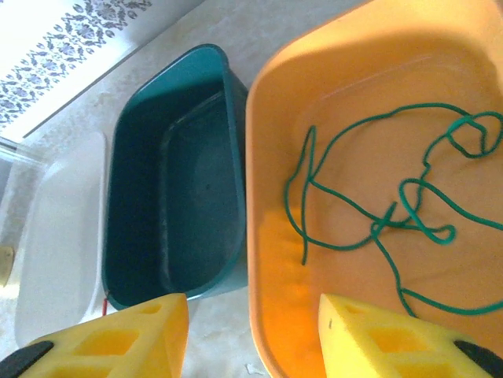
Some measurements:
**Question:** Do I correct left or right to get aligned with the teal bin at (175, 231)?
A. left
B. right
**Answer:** A.

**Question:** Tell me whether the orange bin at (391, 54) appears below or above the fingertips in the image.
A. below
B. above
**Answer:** B.

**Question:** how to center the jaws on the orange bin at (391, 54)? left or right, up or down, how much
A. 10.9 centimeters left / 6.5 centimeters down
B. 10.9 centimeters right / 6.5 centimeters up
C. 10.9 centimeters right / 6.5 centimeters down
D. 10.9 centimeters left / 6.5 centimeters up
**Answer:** B.

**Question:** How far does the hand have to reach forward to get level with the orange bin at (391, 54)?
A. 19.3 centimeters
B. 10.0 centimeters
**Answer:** A.

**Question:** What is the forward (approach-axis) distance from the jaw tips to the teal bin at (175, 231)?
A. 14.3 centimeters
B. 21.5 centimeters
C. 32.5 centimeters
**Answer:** B.

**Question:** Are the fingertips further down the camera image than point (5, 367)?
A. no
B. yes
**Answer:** A.

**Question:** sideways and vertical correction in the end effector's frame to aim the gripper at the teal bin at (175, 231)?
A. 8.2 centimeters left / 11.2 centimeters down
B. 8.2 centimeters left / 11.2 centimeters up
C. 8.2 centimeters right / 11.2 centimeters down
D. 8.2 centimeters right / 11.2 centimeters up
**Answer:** A.

